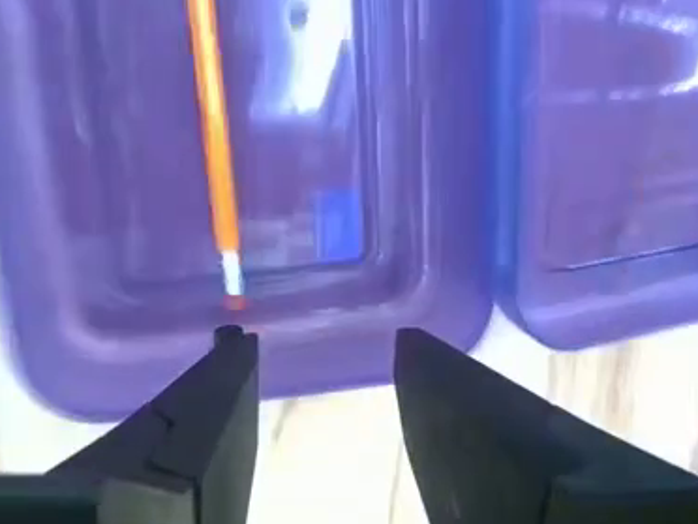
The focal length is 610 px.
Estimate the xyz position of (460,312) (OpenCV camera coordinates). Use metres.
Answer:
(0.035, 0.016, 0.205)

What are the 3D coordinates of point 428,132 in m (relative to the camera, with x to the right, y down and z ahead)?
(0.026, -0.043, 0.206)

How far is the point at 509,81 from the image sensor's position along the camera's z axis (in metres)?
0.19

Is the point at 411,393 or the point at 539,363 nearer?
the point at 411,393

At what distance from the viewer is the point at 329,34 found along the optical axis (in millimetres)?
191

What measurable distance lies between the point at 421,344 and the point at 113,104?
5.14 inches

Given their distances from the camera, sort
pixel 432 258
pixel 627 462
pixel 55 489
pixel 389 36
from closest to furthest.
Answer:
pixel 55 489 → pixel 627 462 → pixel 389 36 → pixel 432 258

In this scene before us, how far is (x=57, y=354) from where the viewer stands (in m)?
0.18

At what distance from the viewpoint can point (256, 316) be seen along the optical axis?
20.8 cm

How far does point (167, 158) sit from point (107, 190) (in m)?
0.02

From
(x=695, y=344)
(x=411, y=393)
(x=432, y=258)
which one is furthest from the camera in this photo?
(x=695, y=344)

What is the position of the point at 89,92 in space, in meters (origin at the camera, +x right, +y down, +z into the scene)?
(-0.079, -0.052, 0.176)

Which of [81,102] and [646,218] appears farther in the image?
[646,218]

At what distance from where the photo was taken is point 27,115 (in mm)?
174

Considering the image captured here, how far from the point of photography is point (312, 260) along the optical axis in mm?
209

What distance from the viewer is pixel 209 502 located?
0.204 feet

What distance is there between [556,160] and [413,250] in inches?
2.32

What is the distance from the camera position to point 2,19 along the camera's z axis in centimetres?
16.6

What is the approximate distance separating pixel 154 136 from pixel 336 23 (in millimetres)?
67

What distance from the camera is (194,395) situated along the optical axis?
7.5cm

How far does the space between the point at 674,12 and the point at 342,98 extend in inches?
4.66

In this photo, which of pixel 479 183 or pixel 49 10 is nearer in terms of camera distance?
pixel 49 10

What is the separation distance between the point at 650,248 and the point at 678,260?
11mm
